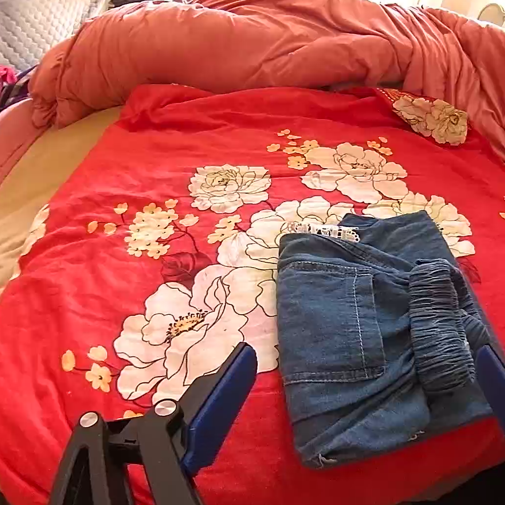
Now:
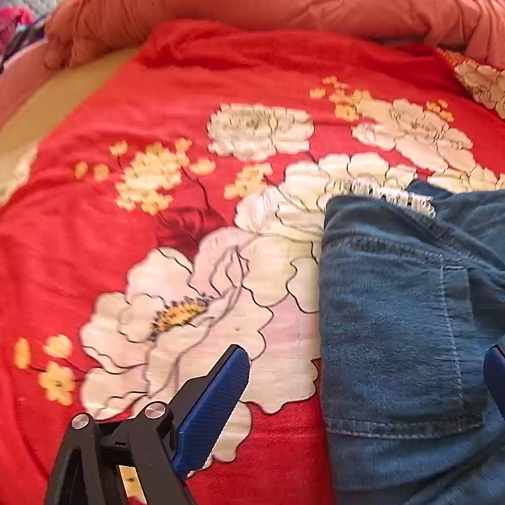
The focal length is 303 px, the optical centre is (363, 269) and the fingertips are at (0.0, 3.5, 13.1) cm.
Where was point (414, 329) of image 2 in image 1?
[332, 315]
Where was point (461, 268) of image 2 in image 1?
[369, 275]
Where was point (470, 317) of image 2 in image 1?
[373, 305]
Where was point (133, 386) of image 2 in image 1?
[156, 373]
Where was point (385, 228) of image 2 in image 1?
[319, 254]
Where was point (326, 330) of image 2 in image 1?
[279, 322]
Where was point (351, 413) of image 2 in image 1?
[295, 369]
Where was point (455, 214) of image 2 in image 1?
[378, 237]
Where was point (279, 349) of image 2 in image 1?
[253, 340]
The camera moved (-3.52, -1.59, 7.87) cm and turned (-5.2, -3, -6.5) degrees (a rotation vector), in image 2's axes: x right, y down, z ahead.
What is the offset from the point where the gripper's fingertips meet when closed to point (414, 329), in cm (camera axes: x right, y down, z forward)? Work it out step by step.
Match in image 1: (332, 315)
Lens distortion: small
Corrected for the turn = (332, 315) rotated by (5.2, 3, 6.5) degrees = (345, 284)
Parallax in x = 345 − 414 = -69 px
Pixels from centre = 345 − 363 = -18 px
Depth = (focal length × move right − pixels from centre × move ahead) ÷ parallax = (303 × (-3.52) − (-18) × 7.87) ÷ (-69) = (-1066.56 − (-141.66)) ÷ (-69) = -924.9 ÷ (-69) = 13.4 cm
Right of the camera ≈ 2.3 cm
Down from the camera ≈ 2.8 cm
From the fingertips = (right, down, depth) − fingertips = (2.3, 2.8, 13.4) − (0.0, 3.5, 13.1) = (2.3, -0.7, 0.3) cm
Is that point where the fingertips would close? maybe
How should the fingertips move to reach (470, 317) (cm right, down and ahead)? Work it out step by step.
Match in image 1: (373, 305)
Lens distortion: too large to triangulate
Estimated depth ≈ 13.8 cm
Right of the camera ≈ 5.2 cm
Down from the camera ≈ 2.4 cm
From the fingertips = (right, down, depth) − fingertips = (5.2, 2.4, 13.8) − (0.0, 3.5, 13.1) = (5.2, -1.1, 0.7) cm
Is that point where the fingertips would close? no
